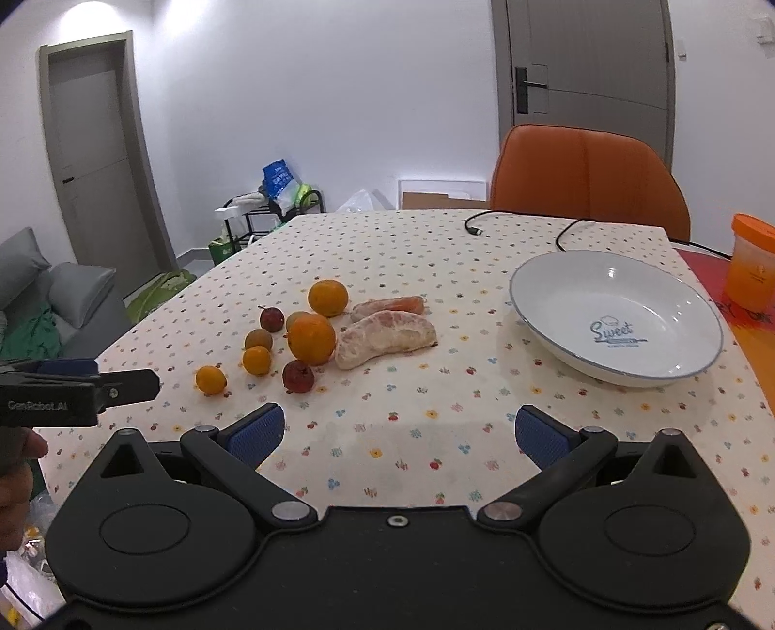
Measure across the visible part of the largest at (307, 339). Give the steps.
Real size ≈ 4.2 cm
Edge pixels: (286, 339), (336, 339)
Size in pixels = 336 − 286 = 50 px
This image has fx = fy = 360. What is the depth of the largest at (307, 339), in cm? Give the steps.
Depth = focal length × real size / size in pixels = 360 × 4.2 / 50 = 30.2 cm
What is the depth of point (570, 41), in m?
1.139
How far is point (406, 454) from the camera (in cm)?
21.6
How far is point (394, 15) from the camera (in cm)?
130.7
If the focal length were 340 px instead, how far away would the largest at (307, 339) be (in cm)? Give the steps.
Depth = focal length × real size / size in pixels = 340 × 4.2 / 50 = 28.6 cm
